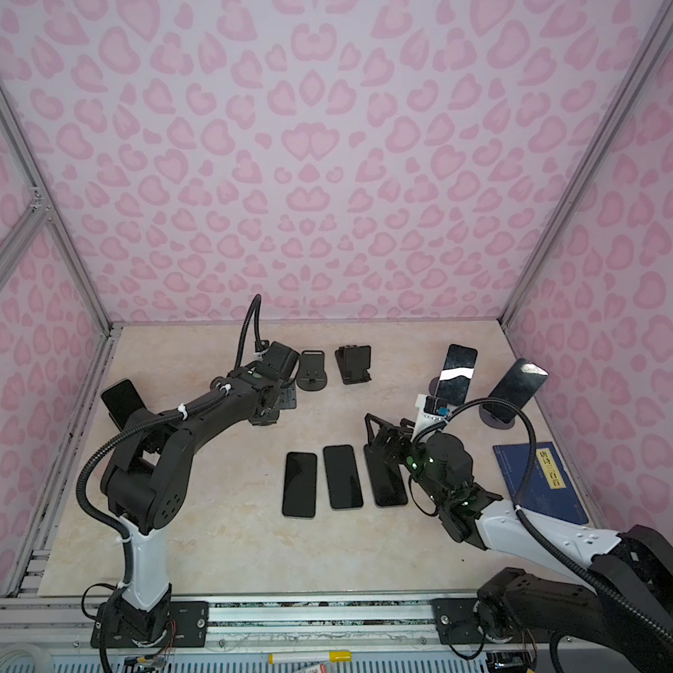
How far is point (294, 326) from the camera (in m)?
1.225
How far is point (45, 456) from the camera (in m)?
0.978
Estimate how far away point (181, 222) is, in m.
1.018
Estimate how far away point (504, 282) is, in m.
1.174
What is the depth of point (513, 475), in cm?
92.4
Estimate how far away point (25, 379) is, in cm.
91.3
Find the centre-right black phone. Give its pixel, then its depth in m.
(343, 474), 0.929 m
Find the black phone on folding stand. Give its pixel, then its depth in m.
(385, 474), 1.022 m
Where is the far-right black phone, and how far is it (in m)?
(519, 385), 0.942 m
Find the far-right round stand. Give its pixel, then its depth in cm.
(491, 419), 102.6 cm
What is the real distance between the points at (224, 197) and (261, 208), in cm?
8.9
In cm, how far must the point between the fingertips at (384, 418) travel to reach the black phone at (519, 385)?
33.7
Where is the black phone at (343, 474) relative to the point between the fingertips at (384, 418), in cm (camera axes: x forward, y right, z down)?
6.6, -7.5, 13.4
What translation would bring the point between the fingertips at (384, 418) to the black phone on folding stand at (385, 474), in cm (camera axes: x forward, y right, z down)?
16.0, 4.1, 15.9
